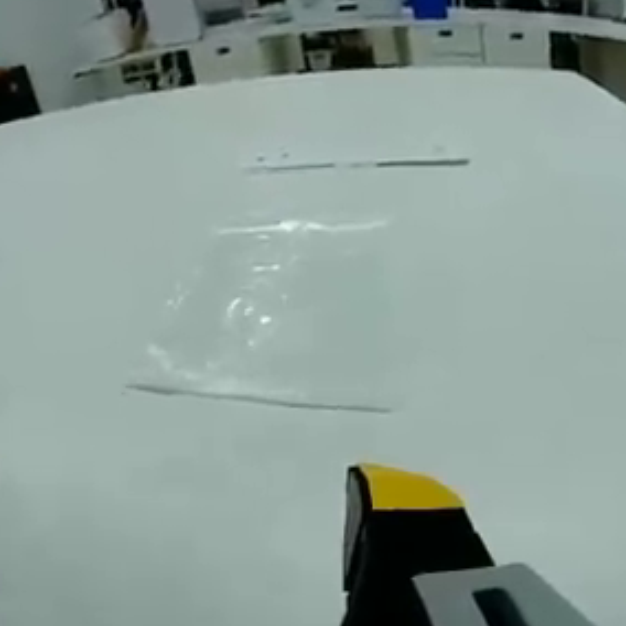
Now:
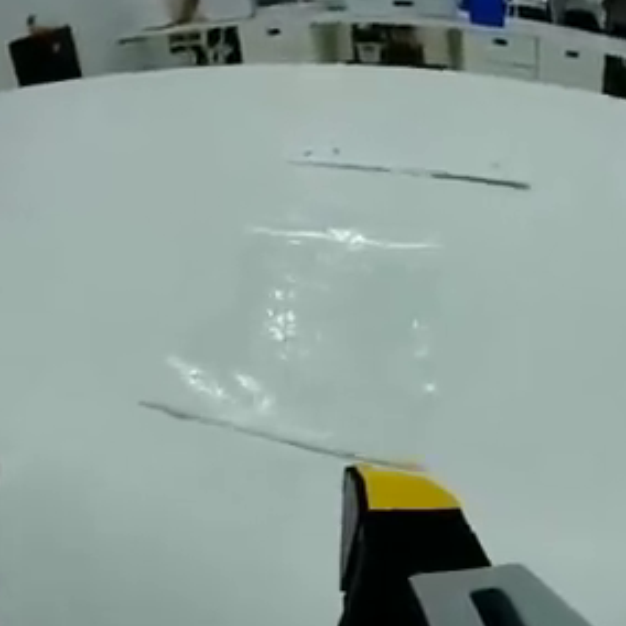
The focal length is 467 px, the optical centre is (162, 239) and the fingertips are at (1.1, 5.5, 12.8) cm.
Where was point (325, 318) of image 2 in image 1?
[286, 301]
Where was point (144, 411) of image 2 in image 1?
[129, 394]
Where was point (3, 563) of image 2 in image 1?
out of view
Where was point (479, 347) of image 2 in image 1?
[432, 308]
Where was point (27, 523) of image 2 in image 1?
[26, 527]
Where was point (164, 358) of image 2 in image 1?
[141, 349]
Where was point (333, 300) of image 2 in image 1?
[293, 286]
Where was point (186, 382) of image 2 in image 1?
[164, 366]
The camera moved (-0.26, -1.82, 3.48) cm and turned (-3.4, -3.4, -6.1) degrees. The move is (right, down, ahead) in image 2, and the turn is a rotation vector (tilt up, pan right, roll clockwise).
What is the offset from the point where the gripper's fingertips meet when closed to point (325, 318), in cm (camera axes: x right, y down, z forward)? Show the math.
Same point in image 1: (286, 301)
Lens distortion: too large to triangulate
Depth ≈ 30.4 cm
Right of the camera ≈ 11.1 cm
Down from the camera ≈ 5.4 cm
Offset = (right, down, depth) - fingertips = (11.1, 5.4, 30.4) - (1.1, 5.5, 12.8) = (10.0, -0.1, 17.6) cm
Would closing now pinch that exact spot? no
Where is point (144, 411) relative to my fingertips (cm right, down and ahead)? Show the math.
Same point in image 1: (129, 394)
Lens distortion: small
With the camera's turn undone = (129, 394) rotated by (3.4, 3.4, 6.1) degrees = (143, 361)
Shift in y = 361 - 411 = -50 px
Pixels from centre = 361 - 239 = 122 px
Depth = (focal length × move down - pixels from centre × move ahead) / shift = (467 × (-1.82) - 122 × 3.48) / (-50) = (-849.94 - 424.56) / (-50) = -1274.5 / (-50) = 25.5 cm
Right of the camera ≈ -1.1 cm
Down from the camera ≈ 9.9 cm
Offset = (right, down, depth) - fingertips = (-1.1, 9.9, 25.5) - (1.1, 5.5, 12.8) = (-2.2, 4.4, 12.7) cm
Would closing now pinch that exact spot? no
